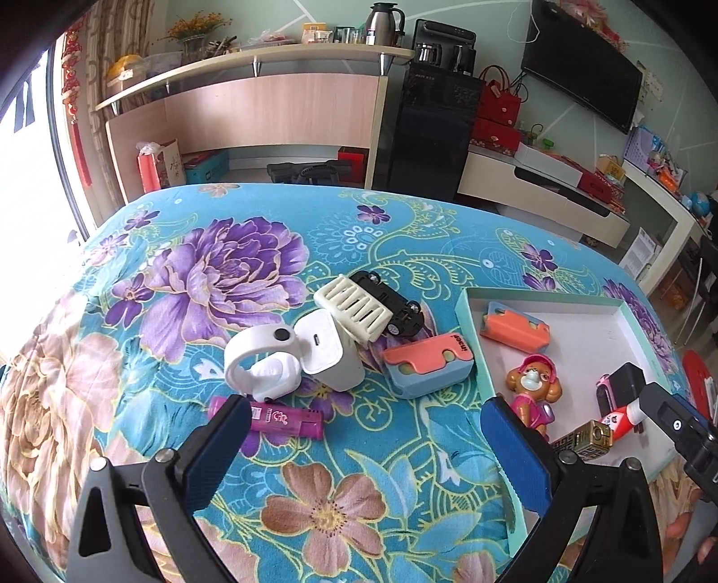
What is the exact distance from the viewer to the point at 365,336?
0.182 m

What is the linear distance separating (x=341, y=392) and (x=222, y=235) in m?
0.241

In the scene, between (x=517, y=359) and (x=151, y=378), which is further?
(x=517, y=359)

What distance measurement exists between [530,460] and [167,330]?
0.269 meters

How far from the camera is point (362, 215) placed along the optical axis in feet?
1.107

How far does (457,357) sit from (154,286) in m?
0.304

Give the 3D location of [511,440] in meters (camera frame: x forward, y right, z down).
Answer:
(0.080, 0.052, 0.044)

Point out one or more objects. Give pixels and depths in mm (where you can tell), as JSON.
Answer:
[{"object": "purple lighter", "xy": [287, 418], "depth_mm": 163}, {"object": "white charger", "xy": [330, 352], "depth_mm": 160}, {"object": "gold block", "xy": [584, 442]}, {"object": "water dispenser", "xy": [431, 121]}, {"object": "black toy car", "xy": [395, 301], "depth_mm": 231}, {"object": "orange-and-blue case", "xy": [429, 366], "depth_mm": 196}]

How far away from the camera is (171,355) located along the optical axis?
0.188m

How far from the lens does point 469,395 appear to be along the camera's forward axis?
0.659 feet

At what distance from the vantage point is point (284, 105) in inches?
39.82

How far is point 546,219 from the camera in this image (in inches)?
50.42

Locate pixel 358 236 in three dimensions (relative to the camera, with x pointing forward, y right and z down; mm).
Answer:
(308, -6, -92)

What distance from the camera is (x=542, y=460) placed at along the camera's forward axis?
62 mm

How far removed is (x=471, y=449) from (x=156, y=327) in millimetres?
284

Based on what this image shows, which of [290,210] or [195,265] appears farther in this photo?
[290,210]

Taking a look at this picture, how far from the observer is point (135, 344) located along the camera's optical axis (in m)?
0.187
